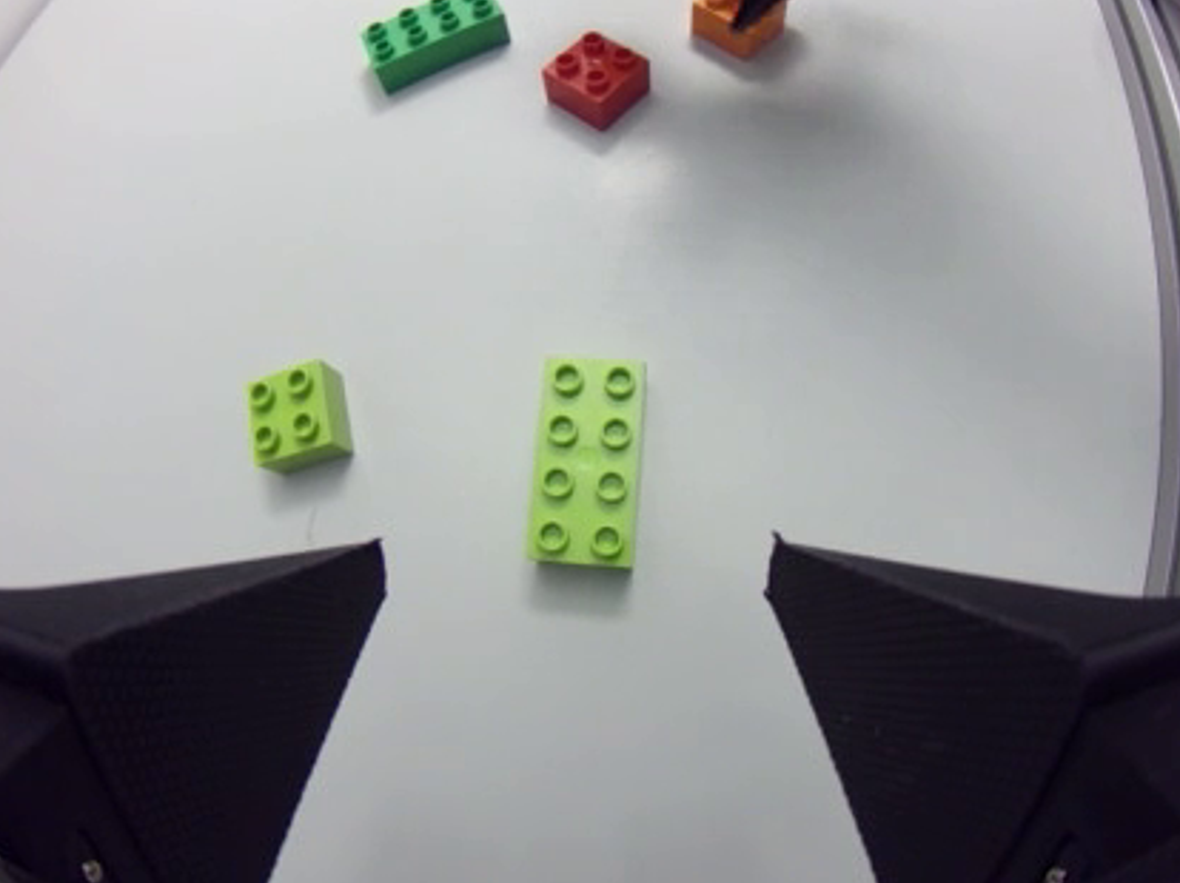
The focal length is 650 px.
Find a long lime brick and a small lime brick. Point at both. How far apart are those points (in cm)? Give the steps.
Long lime brick: pixel (594, 460), depth ≈ 19.1 cm
Small lime brick: pixel (295, 414), depth ≈ 20.4 cm
Offset across the image ≈ 10.1 cm
Depth offset = 20.4 - 19.1 = 1.3 cm
Distance = √(offset across the image² + depth offset²) = √(10.1² + 1.3²) = 10.2 cm
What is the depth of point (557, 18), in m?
0.271
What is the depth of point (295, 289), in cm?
24.4
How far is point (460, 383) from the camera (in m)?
0.224
